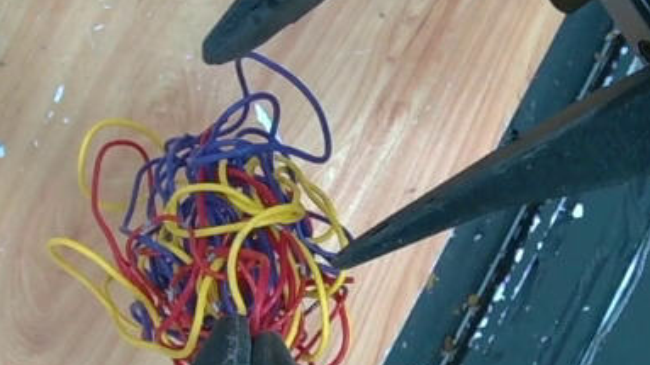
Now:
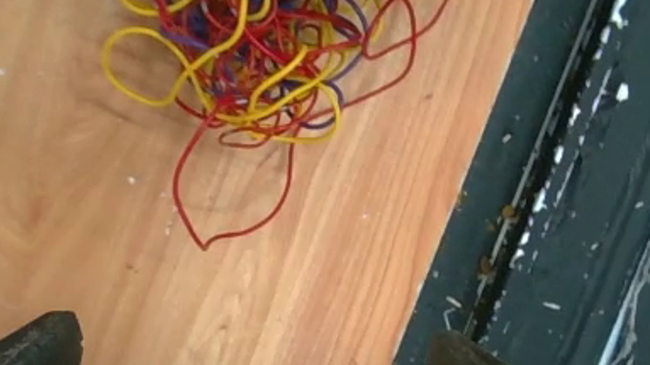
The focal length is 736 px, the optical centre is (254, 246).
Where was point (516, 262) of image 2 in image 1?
[474, 342]
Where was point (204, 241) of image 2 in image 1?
hidden
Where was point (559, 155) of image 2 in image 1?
[519, 255]
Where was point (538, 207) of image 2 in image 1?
[498, 298]
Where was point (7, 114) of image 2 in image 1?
[65, 154]
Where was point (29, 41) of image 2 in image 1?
[93, 100]
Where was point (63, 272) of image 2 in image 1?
[88, 290]
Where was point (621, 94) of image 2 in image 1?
[577, 212]
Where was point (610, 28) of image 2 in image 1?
hidden
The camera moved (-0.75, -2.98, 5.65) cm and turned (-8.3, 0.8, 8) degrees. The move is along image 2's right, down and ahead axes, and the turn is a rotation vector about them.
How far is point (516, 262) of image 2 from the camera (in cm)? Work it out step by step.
In image 1: (474, 342)
Lens distortion: small
Corrected for the turn = (474, 342) rotated by (8.3, -0.8, -8) degrees = (465, 205)
Shift in y = 205 - 262 = -57 px
Pixels from centre = 205 - 246 = -41 px
Depth = (focal length * move down - pixels from centre * move ahead) / shift = (736 * (-2.98) - (-41) * 5.65) / (-57) = (-2193.28 - (-231.65)) / (-57) = -1961.63 / (-57) = 34.4 cm
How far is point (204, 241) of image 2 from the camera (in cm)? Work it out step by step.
In image 1: hidden, so can't triangulate
Estimated depth ~ 31.5 cm
